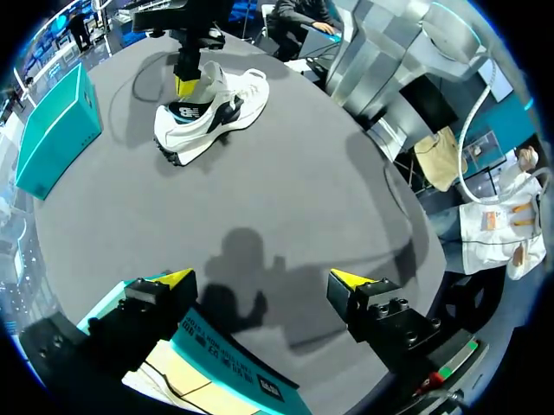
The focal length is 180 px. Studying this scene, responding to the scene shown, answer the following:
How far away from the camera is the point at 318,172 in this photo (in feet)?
1.263

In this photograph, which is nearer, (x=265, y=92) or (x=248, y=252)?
(x=248, y=252)

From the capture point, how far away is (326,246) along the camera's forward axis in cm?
34.4

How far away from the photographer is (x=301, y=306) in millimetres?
302

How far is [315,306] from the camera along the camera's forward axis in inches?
12.07

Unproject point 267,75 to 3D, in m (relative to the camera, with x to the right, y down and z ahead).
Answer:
(-0.011, -0.398, 0.451)

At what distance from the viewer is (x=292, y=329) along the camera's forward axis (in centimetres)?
28.5

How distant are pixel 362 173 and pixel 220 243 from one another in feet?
1.197

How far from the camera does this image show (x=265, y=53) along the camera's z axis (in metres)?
0.494

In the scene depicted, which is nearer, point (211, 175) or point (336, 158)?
point (211, 175)

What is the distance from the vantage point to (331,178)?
38.8 cm

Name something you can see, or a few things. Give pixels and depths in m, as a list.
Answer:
- sneaker (212, 107): 0.268 m

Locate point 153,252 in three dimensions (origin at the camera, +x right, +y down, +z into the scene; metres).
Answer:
(-0.210, 0.080, 0.272)

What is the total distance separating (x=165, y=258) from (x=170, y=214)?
79 mm

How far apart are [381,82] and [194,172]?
78.6cm

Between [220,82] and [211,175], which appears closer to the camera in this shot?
[220,82]

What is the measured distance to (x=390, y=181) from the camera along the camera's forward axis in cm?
43.4

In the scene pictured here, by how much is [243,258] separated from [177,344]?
190 mm
